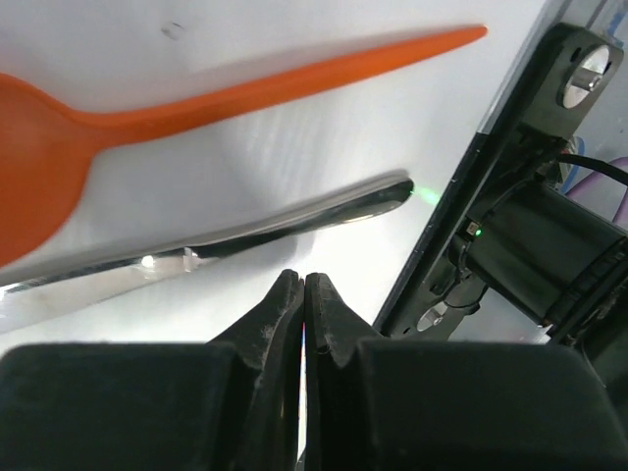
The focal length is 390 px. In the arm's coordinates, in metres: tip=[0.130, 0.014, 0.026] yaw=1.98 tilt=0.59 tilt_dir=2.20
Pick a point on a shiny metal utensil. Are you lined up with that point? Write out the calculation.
Shiny metal utensil: at (293, 221)
Where the gripper would land: (289, 261)
Gap right in the picture ~ 0.003 m
Gap up in the picture ~ 0.022 m
Picture right, in the arm's axes = (cos(yaw), sin(yaw)) = (cos(1.98), sin(1.98)) = (-0.398, 0.917)
Picture up, in the arm's axes = (-sin(yaw), cos(yaw)) = (-0.917, -0.398)
Move = gap right * picture right + gap up * picture up = 0.003 * (-0.398, 0.917) + 0.022 * (-0.917, -0.398) = (-0.021, -0.006) m
New position = tip + move = (0.130, 0.014) + (-0.021, -0.006) = (0.109, 0.008) m
Distance to move = sqrt((-0.021)**2 + (-0.006)**2) = 0.022 m
Lined up (within 0.02 m)? 0.022 >= 0.02, so no
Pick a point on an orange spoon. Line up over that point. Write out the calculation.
Orange spoon: at (244, 98)
Where the gripper would land: (289, 261)
Gap right in the picture ~ -0.013 m
Gap up in the picture ~ 0.073 m
Picture right, in the arm's axes = (cos(yaw), sin(yaw)) = (cos(1.98), sin(1.98)) = (-0.398, 0.917)
Picture up, in the arm's axes = (-sin(yaw), cos(yaw)) = (-0.917, -0.398)
Move = gap right * picture right + gap up * picture up = -0.013 * (-0.398, 0.917) + 0.073 * (-0.917, -0.398) = (-0.062, -0.041) m
New position = tip + move = (0.130, 0.014) + (-0.062, -0.041) = (0.068, -0.027) m
Distance to move = sqrt((-0.062)**2 + (-0.041)**2) = 0.074 m
Lined up already (within 0.02 m)? 0.074 >= 0.02, so no
